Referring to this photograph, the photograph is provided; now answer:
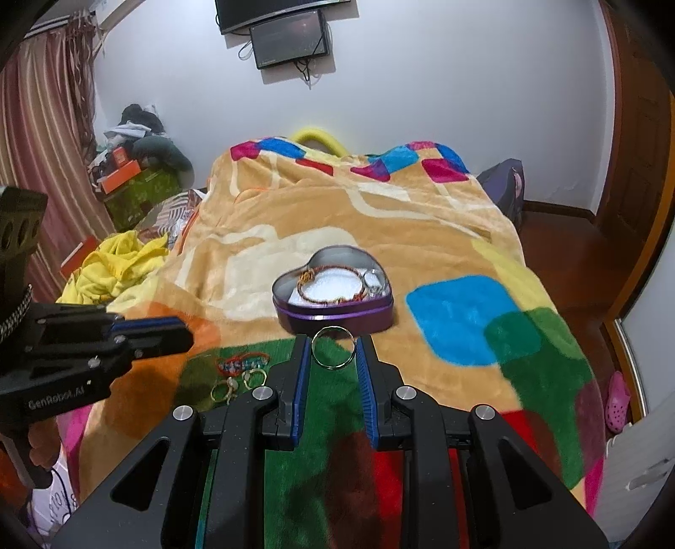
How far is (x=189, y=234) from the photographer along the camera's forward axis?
0.580 metres

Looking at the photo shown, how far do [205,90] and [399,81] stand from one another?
1.143m

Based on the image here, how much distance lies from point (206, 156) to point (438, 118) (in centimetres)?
146.9

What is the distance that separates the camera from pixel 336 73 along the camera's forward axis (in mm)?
1059

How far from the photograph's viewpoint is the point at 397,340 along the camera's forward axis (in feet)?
0.635

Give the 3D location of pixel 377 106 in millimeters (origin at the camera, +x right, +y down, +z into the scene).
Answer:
(267, -926, 1158)

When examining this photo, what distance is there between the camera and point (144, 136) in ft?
3.948

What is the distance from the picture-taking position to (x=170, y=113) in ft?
4.151

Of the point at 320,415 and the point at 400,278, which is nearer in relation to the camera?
the point at 320,415

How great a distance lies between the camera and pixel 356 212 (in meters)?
0.343

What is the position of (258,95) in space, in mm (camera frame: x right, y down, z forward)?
(-400, -1053, 1188)

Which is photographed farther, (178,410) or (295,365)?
(295,365)

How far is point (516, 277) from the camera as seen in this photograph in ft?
0.742

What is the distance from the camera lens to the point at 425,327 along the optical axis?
0.197 metres

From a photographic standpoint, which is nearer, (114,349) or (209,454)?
(209,454)

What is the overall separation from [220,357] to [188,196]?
41.24 inches

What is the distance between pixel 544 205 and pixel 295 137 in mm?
1712
